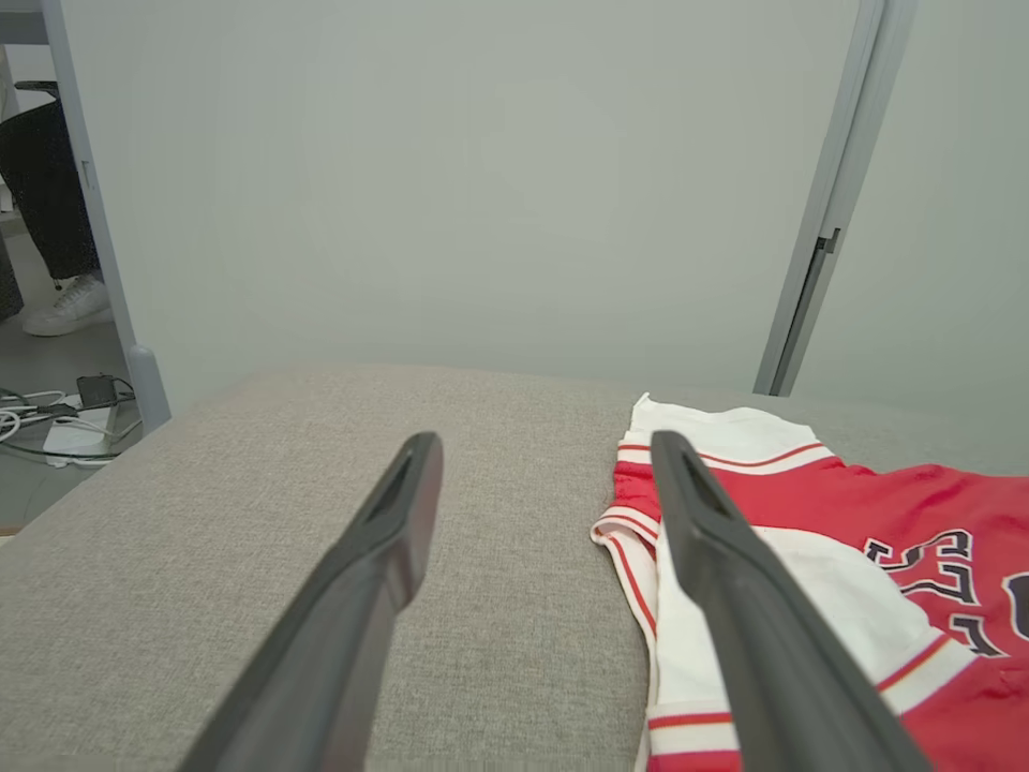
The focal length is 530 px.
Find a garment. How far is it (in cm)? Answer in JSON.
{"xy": [31, 151], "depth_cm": 117.5}
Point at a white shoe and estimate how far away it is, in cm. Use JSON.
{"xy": [79, 309], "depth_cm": 163.3}
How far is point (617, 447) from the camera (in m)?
0.389
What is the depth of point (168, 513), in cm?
29.9
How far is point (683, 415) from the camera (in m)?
0.425
